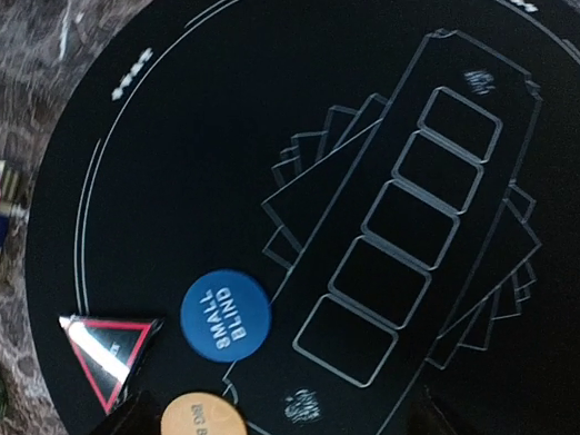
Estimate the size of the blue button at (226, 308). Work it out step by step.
Physical size ≈ 4.9 cm
Endpoints: (226, 270), (226, 362)
Size in pixels = 362 − 270 = 92 px
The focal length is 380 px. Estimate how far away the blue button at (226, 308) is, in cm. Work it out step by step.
Depth = focal length × physical size / size in pixels = 380 × 4.9 / 92 = 20.2 cm
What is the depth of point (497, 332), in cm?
18.0
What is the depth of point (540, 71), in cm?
20.6
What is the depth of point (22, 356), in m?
0.205
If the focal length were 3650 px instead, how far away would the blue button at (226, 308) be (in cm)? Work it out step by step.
Depth = focal length × physical size / size in pixels = 3650 × 4.9 / 92 = 194.4 cm
